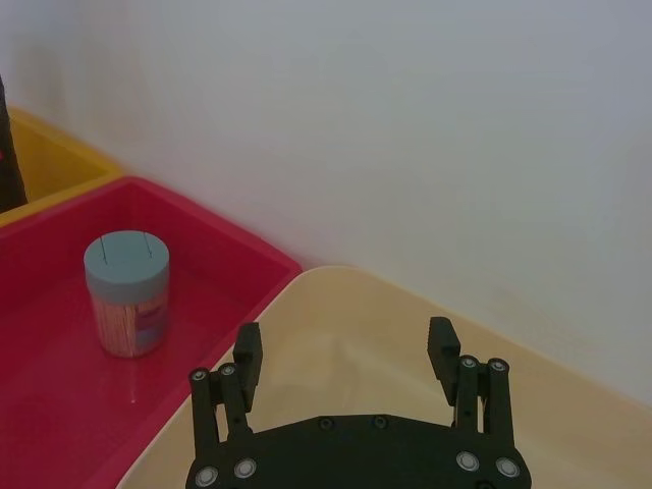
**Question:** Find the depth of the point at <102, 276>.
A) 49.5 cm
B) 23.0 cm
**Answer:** B) 23.0 cm

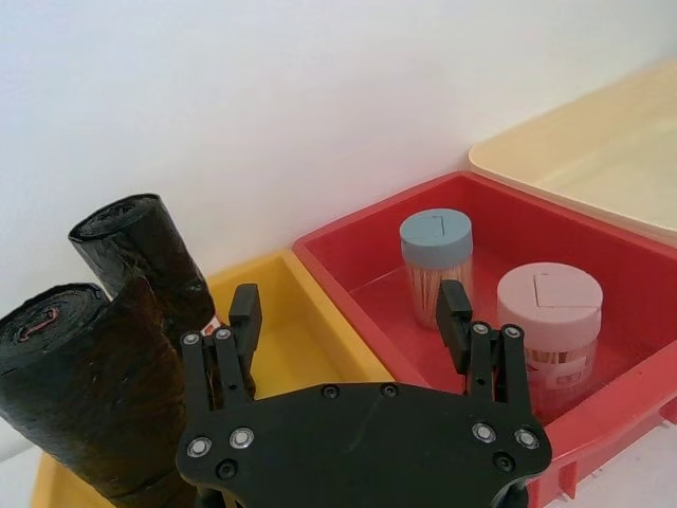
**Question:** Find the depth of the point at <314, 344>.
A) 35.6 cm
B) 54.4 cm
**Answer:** A) 35.6 cm

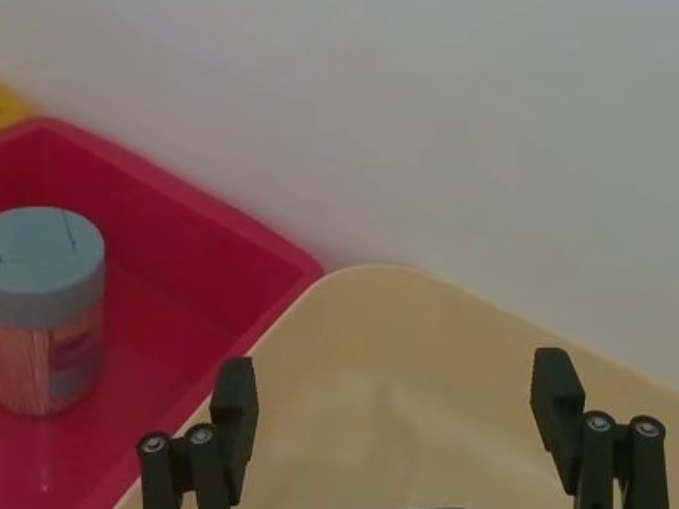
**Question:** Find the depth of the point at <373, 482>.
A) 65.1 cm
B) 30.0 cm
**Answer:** B) 30.0 cm

